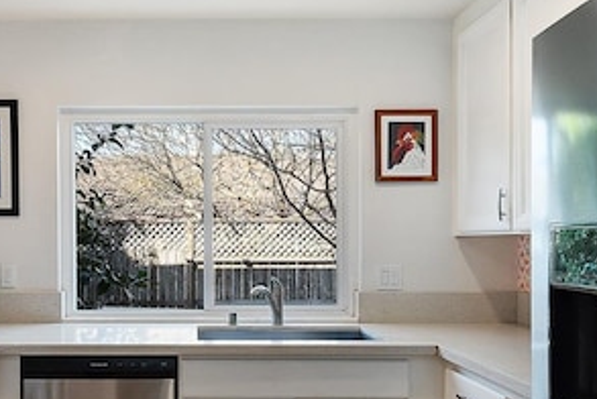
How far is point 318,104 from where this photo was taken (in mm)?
3258

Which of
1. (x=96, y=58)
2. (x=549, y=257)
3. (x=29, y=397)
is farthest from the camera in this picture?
(x=96, y=58)

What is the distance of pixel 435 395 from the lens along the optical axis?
262cm

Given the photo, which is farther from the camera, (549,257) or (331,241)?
(331,241)

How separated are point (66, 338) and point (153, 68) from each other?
1.35 meters

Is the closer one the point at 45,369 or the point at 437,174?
the point at 45,369

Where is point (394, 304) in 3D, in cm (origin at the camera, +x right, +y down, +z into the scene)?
(43, 50, 323)

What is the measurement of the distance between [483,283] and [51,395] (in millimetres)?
2029

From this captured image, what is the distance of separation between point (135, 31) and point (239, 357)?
162 centimetres

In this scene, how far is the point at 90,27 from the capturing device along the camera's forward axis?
3094 mm

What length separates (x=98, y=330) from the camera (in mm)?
2750

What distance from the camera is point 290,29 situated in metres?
3.26

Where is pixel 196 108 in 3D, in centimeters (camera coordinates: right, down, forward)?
(-50, -43, 321)

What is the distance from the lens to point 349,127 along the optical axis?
3.34 m

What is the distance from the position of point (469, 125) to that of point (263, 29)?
1016mm

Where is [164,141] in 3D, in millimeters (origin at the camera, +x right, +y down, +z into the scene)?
(-665, -283, 3252)

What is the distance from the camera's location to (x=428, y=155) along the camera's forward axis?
331 cm

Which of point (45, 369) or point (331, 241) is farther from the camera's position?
point (331, 241)

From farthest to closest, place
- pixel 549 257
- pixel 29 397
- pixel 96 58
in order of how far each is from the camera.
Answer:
pixel 96 58 > pixel 29 397 > pixel 549 257

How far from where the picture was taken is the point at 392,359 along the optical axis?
261 cm

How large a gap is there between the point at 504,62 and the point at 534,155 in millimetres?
1398

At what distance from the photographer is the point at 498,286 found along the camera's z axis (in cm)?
329

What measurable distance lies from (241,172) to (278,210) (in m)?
0.26
